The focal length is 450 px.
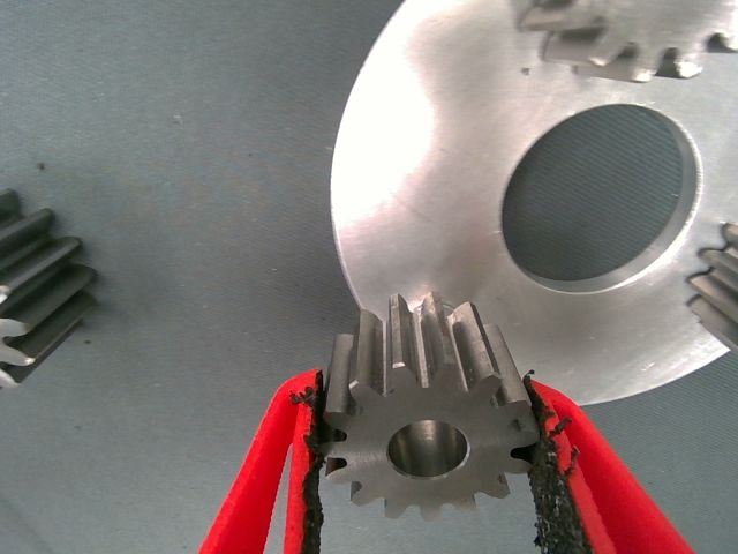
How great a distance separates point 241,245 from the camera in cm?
13.0

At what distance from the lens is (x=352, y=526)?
0.641ft

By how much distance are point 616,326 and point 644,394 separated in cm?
4.0

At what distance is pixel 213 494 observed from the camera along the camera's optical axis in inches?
7.16

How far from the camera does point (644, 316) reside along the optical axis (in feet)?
0.443

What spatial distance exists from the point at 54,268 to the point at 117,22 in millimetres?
67

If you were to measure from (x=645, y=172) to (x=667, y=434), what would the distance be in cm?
10.5

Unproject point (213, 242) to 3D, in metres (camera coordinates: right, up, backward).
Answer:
(-0.047, 0.012, -0.130)

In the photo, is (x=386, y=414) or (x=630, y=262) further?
(x=630, y=262)

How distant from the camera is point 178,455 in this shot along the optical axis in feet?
0.560

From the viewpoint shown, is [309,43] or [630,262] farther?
[630,262]

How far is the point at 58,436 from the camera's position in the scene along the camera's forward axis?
165 millimetres

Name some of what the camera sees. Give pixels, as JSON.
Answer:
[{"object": "larger gear", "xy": [421, 426]}]

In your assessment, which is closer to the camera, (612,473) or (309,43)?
(612,473)

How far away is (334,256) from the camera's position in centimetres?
13.1

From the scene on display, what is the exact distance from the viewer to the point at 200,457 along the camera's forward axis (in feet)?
0.563

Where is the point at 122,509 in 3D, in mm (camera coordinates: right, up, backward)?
(-106, -94, -185)

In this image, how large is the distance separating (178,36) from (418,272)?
8.3 centimetres
